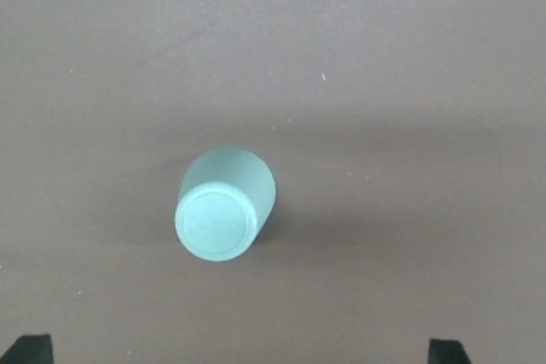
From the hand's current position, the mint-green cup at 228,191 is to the left.
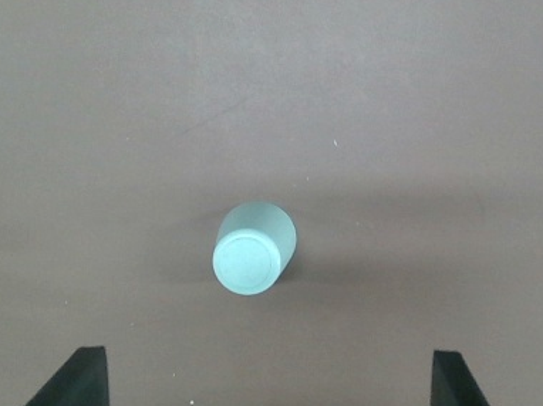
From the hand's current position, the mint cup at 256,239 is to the left.
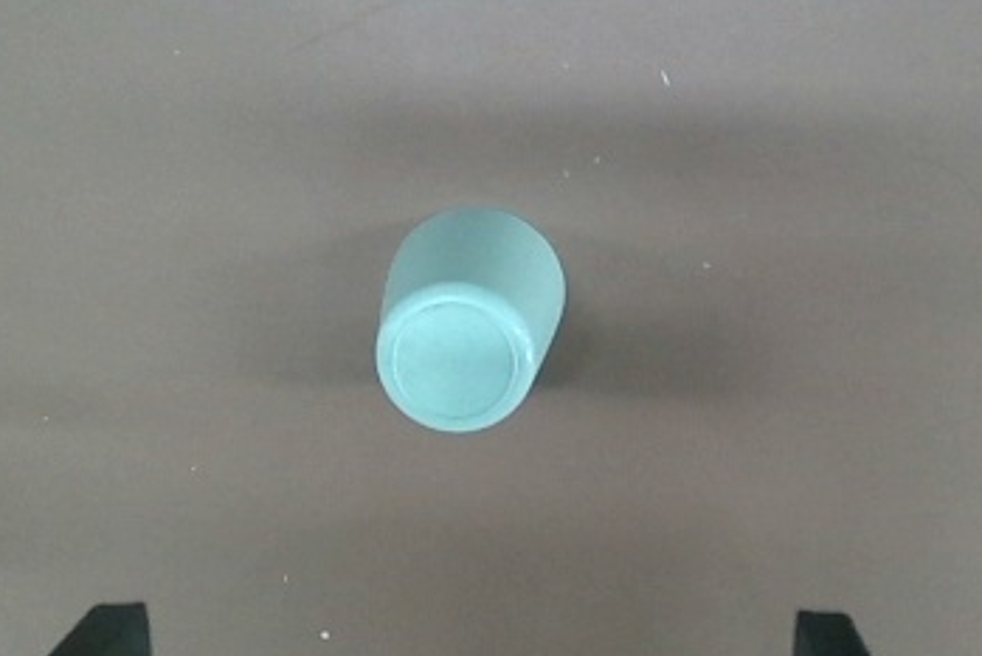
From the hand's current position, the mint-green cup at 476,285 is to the left.
